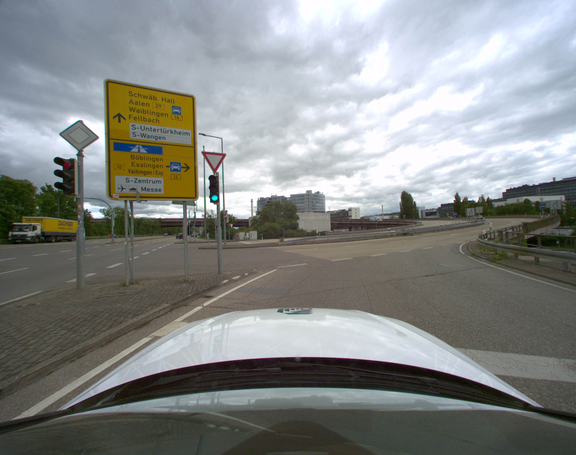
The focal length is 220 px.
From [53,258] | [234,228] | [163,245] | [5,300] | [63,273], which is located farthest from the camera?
[234,228]

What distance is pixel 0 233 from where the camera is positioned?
3117 centimetres

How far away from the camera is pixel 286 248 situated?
60.9 ft

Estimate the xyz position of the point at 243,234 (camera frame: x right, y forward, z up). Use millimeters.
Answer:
(-10667, 47442, -1732)

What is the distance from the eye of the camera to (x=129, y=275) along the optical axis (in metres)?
7.95

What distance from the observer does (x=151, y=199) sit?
243 inches

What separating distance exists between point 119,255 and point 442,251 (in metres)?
21.2

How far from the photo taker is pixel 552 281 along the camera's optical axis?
598 cm

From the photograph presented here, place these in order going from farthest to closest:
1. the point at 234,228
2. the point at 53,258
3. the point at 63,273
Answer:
the point at 234,228 → the point at 53,258 → the point at 63,273

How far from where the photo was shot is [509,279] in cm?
627

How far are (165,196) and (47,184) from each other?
58245mm

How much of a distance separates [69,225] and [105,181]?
50761mm

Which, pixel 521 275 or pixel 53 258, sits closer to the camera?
pixel 521 275

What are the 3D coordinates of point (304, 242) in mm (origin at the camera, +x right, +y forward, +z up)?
(1351, 23056, -1681)

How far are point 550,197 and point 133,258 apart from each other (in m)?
59.8

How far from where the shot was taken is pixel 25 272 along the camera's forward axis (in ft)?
28.4

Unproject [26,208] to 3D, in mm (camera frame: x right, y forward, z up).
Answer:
(-43990, 35720, 2958)

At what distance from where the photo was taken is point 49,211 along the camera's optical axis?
4317 centimetres

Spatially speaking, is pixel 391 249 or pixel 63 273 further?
pixel 391 249

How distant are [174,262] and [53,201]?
49653 millimetres

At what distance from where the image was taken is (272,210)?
77545 mm

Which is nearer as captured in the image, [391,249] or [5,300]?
[5,300]

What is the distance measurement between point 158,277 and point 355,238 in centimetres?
2356
